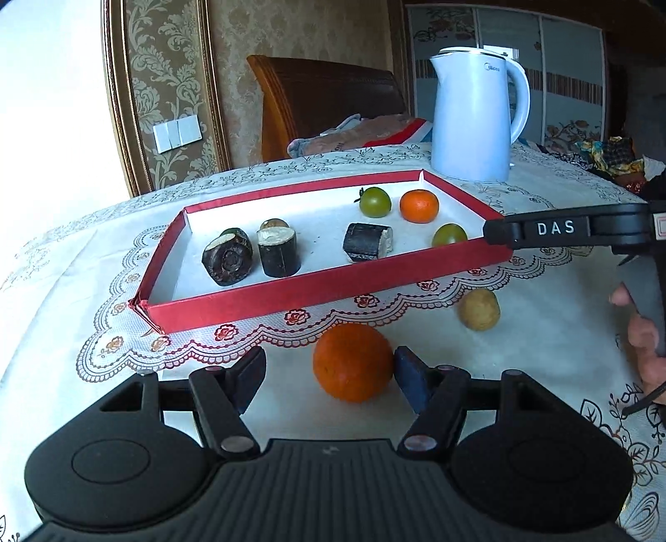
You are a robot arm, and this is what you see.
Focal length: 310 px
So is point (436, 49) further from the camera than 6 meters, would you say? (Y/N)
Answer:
N
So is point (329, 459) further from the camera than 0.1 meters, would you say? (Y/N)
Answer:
N
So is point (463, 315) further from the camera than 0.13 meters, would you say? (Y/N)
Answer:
Y
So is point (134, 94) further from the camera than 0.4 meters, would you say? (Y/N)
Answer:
Y
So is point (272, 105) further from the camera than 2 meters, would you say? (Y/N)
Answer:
N
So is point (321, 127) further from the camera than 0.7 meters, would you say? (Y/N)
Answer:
Y
